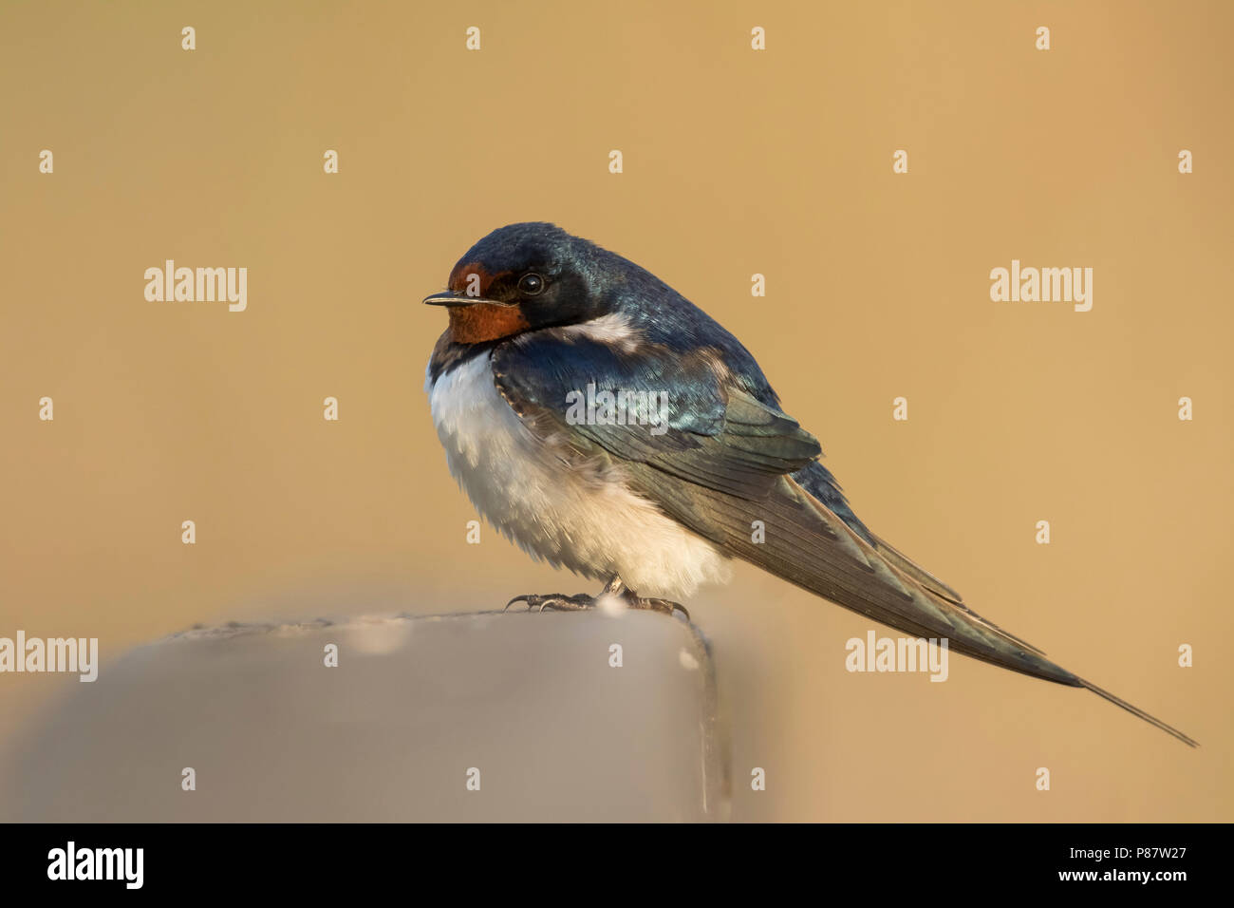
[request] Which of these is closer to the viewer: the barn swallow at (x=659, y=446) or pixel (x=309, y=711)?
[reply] Pixel (x=309, y=711)
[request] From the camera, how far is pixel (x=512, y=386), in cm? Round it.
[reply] 33 cm
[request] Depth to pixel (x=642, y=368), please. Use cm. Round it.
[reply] 33 cm
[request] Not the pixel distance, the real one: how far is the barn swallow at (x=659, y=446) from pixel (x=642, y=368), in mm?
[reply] 14 mm
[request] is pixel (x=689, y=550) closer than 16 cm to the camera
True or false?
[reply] False
